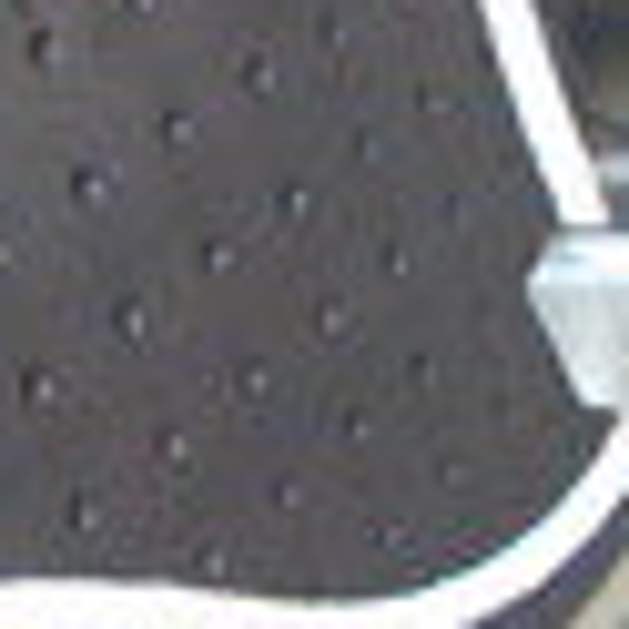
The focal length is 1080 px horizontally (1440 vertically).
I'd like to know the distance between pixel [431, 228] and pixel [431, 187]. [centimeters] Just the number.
0.8
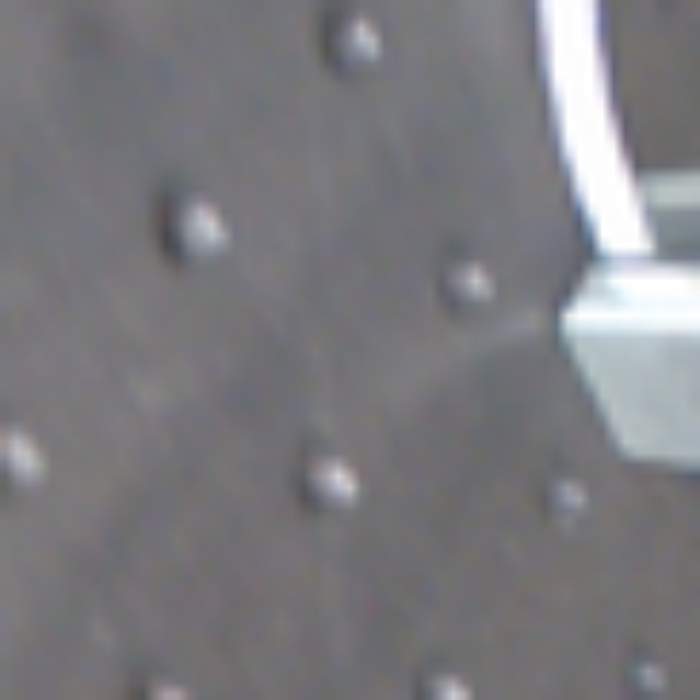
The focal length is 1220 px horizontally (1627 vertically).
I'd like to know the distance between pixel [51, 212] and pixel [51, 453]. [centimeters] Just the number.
1.6
